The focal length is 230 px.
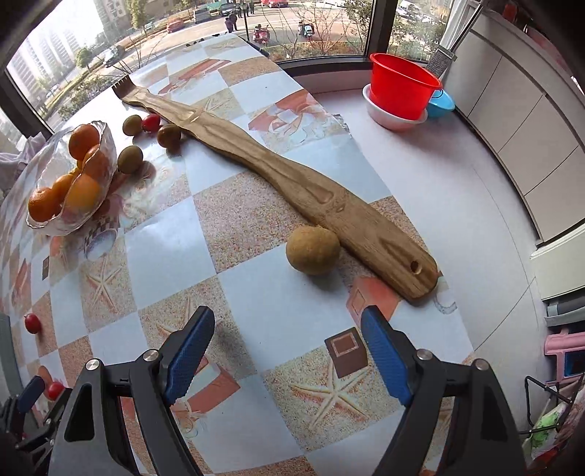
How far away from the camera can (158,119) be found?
0.174 meters

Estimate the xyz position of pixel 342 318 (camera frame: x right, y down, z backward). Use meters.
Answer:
(0.031, 0.039, -0.121)

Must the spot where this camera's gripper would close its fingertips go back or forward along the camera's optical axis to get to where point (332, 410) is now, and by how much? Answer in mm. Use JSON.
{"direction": "back", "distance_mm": 26}

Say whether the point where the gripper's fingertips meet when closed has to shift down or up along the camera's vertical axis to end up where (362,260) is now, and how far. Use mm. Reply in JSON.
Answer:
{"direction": "up", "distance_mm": 31}

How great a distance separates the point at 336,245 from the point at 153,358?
0.099 m

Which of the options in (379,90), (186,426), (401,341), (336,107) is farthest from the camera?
(336,107)

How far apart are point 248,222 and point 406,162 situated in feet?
3.006

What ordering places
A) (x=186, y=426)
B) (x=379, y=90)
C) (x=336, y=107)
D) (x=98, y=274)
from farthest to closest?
(x=336, y=107), (x=379, y=90), (x=98, y=274), (x=186, y=426)

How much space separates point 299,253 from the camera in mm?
113

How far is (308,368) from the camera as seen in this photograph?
113mm

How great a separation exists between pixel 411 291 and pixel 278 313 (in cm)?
7.8

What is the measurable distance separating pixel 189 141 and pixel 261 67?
0.138 meters

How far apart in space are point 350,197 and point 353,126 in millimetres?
940

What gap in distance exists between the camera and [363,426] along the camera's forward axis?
0.321ft

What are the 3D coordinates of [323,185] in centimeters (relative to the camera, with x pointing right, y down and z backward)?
(2.3, -4.0, -13.5)

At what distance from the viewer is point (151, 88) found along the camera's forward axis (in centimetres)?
21.7

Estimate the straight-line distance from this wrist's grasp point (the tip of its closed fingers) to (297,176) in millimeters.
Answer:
84

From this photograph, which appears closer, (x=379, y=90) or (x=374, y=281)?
(x=374, y=281)

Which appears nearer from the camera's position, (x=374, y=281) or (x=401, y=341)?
(x=401, y=341)

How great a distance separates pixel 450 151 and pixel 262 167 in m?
1.162

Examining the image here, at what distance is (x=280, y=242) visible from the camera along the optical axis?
0.137 metres

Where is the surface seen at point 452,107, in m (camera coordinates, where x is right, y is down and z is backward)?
(0.932, -0.803, -0.806)

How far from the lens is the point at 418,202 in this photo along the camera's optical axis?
0.738 metres

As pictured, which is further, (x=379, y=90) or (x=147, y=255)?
(x=379, y=90)

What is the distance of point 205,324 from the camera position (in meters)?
0.100

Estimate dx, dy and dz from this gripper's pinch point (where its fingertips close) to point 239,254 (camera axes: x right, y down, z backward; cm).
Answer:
(-3.0, -3.4, -0.6)

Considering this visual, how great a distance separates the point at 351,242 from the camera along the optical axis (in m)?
0.123
